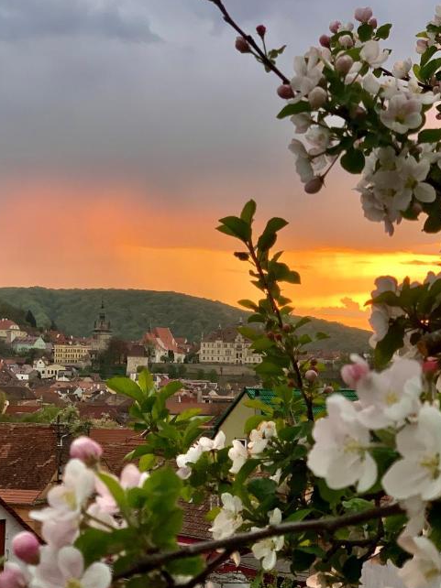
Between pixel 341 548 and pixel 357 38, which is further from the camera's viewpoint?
pixel 357 38

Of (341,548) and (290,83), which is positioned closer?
(290,83)

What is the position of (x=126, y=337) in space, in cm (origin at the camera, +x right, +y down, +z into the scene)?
(-653, 304, 5668)

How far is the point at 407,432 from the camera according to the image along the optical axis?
0.51 m

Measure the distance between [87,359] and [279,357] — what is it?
60063 millimetres

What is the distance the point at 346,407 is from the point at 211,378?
130ft

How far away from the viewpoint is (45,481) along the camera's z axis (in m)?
15.9

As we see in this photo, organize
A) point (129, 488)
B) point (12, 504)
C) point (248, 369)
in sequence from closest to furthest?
point (129, 488)
point (248, 369)
point (12, 504)

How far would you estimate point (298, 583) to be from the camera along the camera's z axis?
5.69 meters

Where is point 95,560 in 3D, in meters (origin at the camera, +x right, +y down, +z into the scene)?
(-0.08, 0.18, 0.53)

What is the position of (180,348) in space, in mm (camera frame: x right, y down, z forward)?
(-2487, 3363, 50092)

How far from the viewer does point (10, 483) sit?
16595 millimetres

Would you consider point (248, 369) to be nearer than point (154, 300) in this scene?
Yes

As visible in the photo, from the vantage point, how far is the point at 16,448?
17.2m

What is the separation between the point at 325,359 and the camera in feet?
5.01

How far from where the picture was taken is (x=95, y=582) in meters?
0.51

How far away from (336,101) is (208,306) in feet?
173

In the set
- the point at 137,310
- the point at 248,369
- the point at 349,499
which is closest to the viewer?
the point at 349,499

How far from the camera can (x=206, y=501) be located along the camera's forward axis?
4.96 feet

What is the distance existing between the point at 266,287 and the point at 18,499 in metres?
11.8

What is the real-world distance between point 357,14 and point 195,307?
53.2m

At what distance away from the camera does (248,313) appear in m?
1.39

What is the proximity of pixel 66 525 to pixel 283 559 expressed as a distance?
85 centimetres
